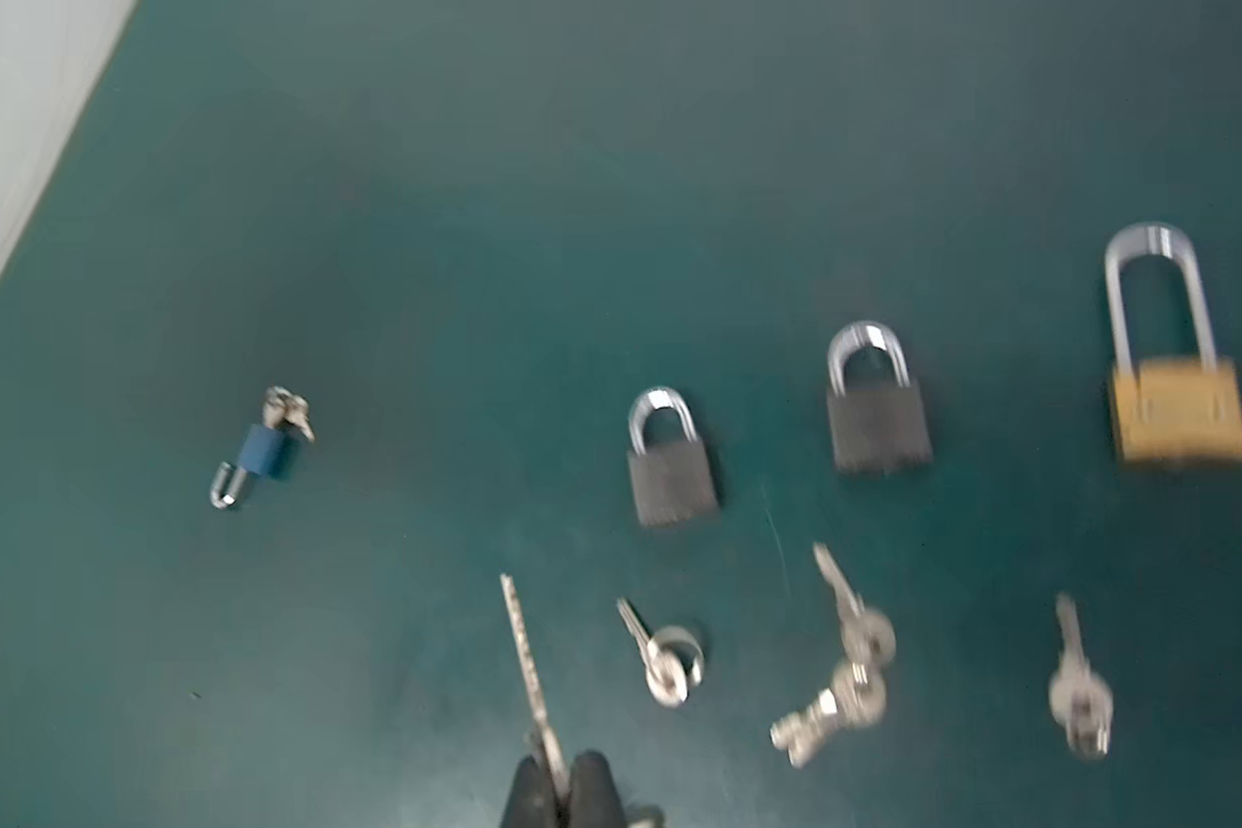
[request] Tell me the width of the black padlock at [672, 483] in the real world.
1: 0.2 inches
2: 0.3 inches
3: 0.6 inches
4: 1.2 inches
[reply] 4
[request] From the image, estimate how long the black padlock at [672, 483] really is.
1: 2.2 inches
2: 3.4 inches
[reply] 1
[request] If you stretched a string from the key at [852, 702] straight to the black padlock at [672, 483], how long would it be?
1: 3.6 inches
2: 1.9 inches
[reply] 1
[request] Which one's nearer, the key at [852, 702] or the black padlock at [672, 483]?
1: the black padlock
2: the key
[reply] 2
